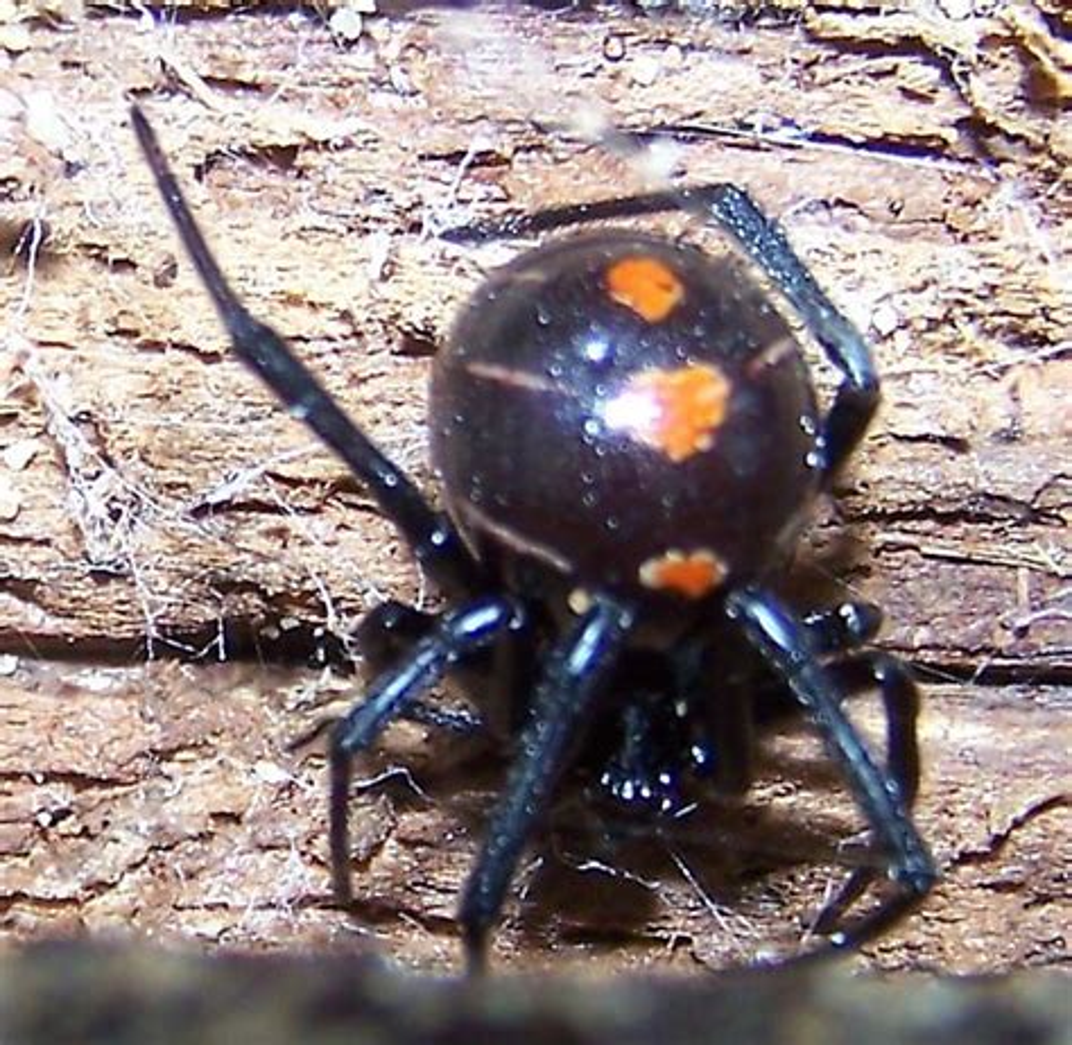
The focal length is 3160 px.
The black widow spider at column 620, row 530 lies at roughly 8.3 centimeters from the camera.
